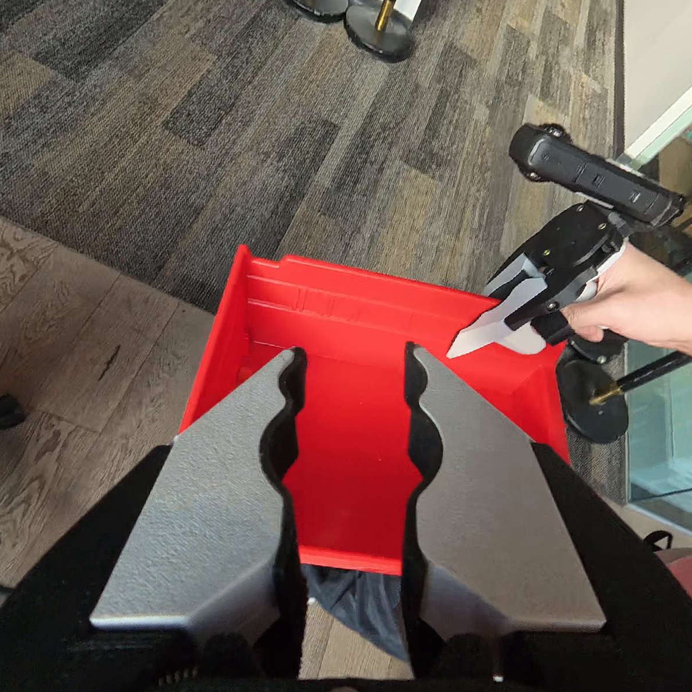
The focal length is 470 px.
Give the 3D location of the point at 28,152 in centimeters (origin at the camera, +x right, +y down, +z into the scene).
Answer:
(-87.2, -51.6, 137.8)

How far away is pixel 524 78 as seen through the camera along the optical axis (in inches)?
102.41

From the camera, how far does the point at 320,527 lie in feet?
1.047

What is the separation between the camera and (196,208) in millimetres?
1487

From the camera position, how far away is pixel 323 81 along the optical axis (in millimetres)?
1996

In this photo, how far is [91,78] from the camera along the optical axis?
5.202ft

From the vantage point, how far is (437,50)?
2419 millimetres

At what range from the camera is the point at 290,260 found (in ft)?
1.205

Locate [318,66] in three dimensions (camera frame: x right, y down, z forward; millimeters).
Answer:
(-105, -1111, 2034)

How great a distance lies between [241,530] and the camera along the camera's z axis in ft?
0.243

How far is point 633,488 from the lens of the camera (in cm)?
157.9

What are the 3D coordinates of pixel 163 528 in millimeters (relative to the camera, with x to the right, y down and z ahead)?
(-30, 31, 75)
